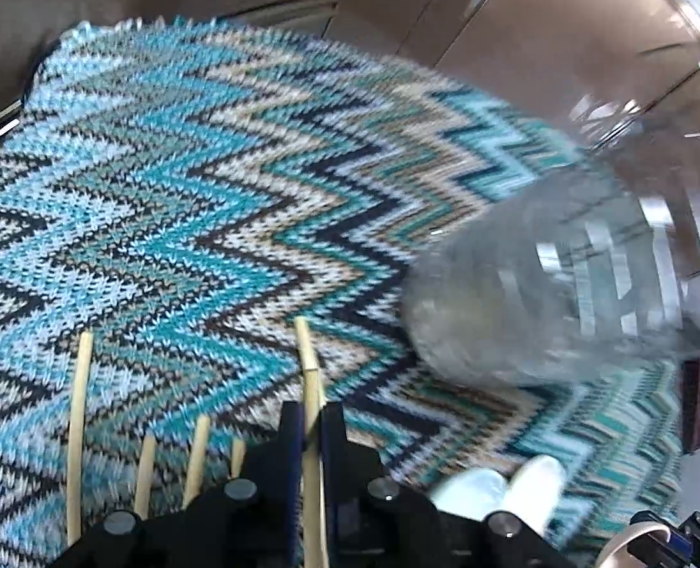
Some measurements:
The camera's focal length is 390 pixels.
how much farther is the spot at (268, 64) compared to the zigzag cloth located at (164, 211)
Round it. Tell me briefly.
The spot at (268, 64) is farther by 0.05m.
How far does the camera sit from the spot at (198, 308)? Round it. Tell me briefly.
0.16m or so.
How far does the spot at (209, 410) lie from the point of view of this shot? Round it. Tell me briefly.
0.14m or so.
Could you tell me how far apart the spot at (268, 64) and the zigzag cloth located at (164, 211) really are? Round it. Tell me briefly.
Around 0.13m.
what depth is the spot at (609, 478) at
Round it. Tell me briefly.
0.22m.
